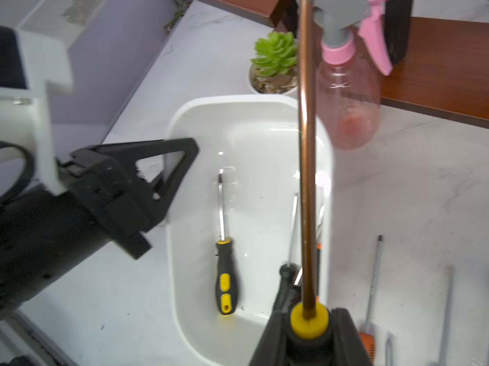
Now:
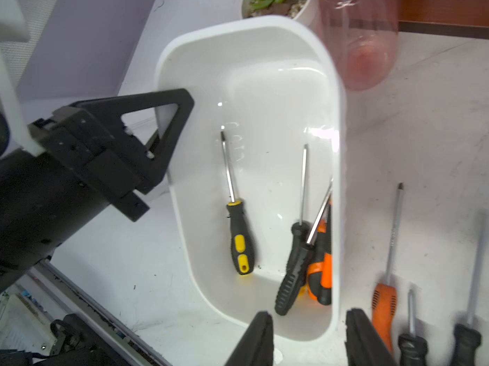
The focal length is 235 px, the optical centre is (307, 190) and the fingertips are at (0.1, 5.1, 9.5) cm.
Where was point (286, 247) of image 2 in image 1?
[273, 289]
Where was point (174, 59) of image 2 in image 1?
[188, 115]
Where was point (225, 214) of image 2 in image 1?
[214, 252]
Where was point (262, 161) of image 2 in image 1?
[255, 205]
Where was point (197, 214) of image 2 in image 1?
[188, 252]
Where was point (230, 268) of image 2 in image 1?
[212, 307]
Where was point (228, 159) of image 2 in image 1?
[222, 200]
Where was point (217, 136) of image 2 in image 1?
[215, 178]
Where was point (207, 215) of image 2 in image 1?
[196, 254]
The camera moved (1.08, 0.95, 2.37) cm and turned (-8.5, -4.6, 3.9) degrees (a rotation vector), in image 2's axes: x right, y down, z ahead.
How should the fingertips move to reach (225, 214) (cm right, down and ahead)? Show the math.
In image 1: (214, 252)
Lens distortion: small
Without the rotation = (214, 252) rotated by (8.5, 4.6, -3.9) degrees = (240, 220)
Shift in x = 240 - 225 = 15 px
Pixels from centre = 240 - 307 = -67 px
Depth = (focal length * move right - pixels from centre * move ahead) / shift = (235 * 1.08 - (-67) * 2.37) / 15 = (253.8 - (-158.79)) / 15 = 412.59 / 15 = 27.5 cm
Right of the camera ~ -9.6 cm
Down from the camera ~ 2.6 cm
From the fingertips = (right, down, depth) - fingertips = (-9.6, 2.6, 27.5) - (0.1, 5.1, 9.5) = (-9.7, -2.5, 18.0) cm
Would the fingertips close on that exact spot? no
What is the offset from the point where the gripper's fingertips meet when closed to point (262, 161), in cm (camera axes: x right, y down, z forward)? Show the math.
In image 1: (255, 205)
Lens distortion: small, but non-square pixels can throw off triangulation
Depth by eye ~ 25.0 cm
Right of the camera ~ -4.8 cm
Down from the camera ~ -2.8 cm
From the fingertips = (right, down, depth) - fingertips = (-4.8, -2.8, 25.0) - (0.1, 5.1, 9.5) = (-4.9, -7.9, 15.5) cm
Would the fingertips close on that exact spot? no
